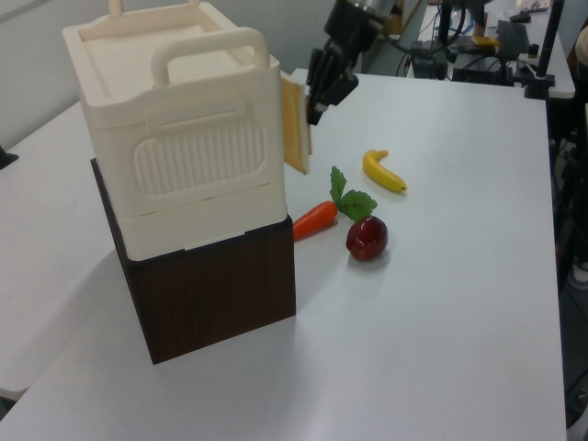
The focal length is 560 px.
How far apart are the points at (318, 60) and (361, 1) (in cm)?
13.2
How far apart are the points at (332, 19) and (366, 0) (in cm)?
5.9
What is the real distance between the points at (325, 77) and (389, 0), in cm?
13.4
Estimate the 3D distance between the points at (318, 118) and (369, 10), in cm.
16.8
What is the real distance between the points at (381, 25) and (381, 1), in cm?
3.9
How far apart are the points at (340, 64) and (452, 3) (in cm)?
17.2
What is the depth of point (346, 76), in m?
0.770
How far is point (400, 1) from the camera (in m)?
0.764
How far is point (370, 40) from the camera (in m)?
0.782
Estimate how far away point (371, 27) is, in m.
0.768
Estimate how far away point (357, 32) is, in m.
0.767
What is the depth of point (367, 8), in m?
0.758
